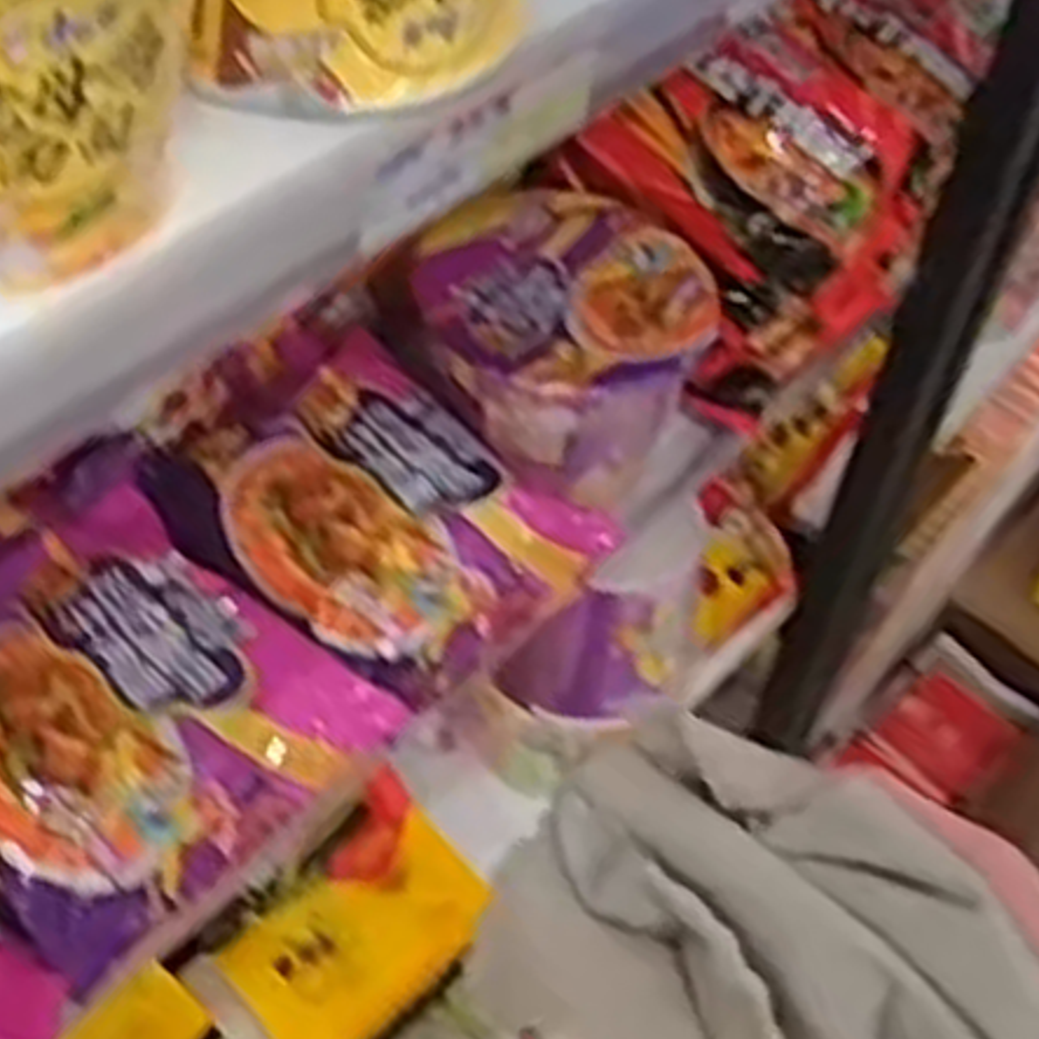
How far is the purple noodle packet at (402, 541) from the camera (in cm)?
69.7
